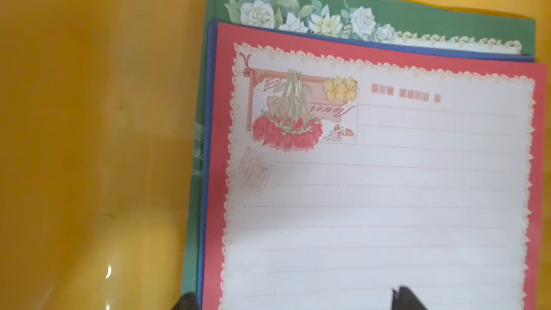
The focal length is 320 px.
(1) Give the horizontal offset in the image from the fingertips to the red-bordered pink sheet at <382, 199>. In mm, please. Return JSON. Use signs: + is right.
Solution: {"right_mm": 40}
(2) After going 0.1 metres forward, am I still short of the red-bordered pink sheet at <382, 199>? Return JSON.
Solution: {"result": false}
